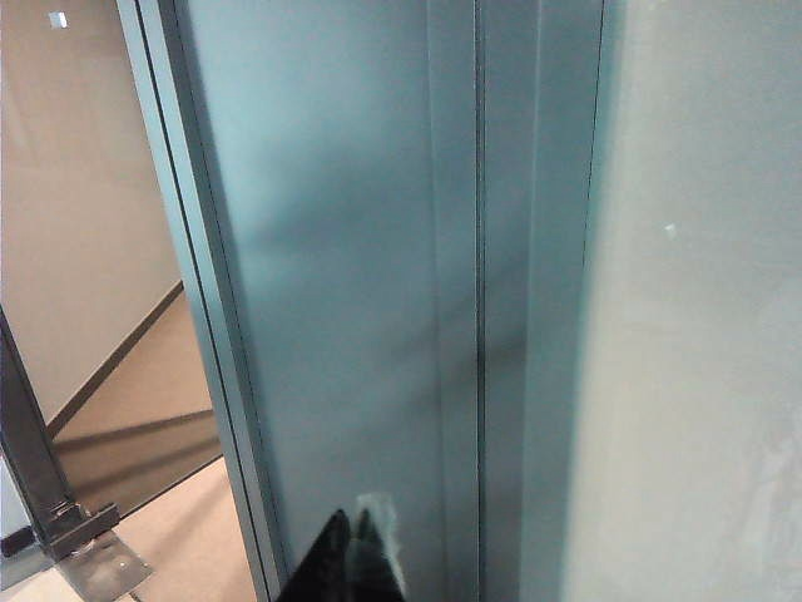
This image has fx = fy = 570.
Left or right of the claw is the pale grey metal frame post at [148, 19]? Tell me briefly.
I'd say left.

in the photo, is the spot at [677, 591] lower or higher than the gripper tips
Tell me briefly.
The spot at [677, 591] is lower in the photo.

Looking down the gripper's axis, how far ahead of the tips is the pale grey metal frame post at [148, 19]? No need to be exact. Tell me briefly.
345 millimeters along the approach axis.

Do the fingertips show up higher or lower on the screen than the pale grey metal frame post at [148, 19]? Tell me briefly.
The fingertips are lower in the image.

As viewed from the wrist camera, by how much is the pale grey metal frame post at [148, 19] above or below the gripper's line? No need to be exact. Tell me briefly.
The pale grey metal frame post at [148, 19] is 42 millimeters up.

